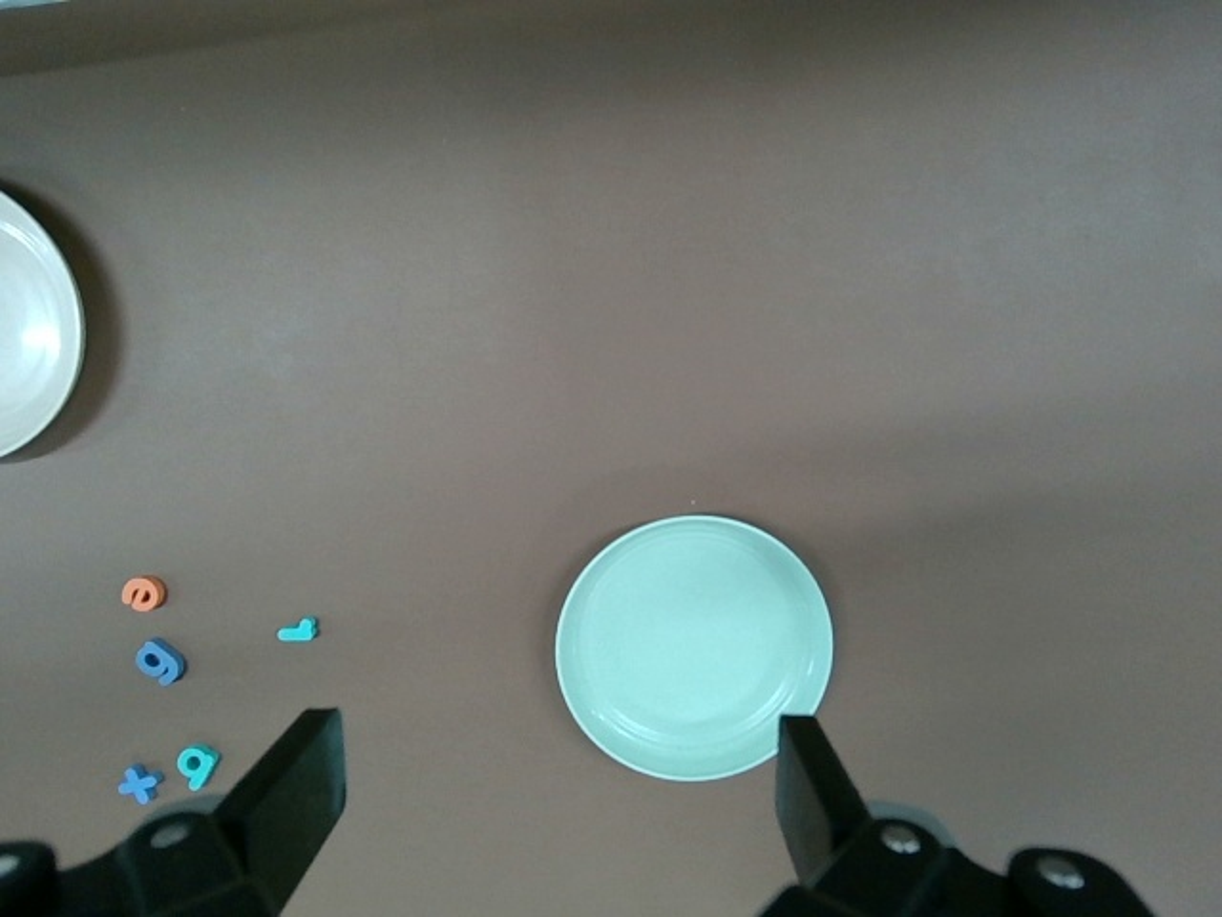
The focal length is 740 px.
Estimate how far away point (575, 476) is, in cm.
53.1
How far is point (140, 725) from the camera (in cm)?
55.5
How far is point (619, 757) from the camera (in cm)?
53.7
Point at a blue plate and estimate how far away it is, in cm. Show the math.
Position in the image: (694, 635)
Edge pixels: (600, 747), (784, 546)
Span in pixels = sqrt((784 - 600)**2 + (747 - 546)**2) = 273 px
Real span ~ 19.9 cm
Depth = focal length * real span / span in pixels = 740 * 19.9 / 273 = 53.9 cm
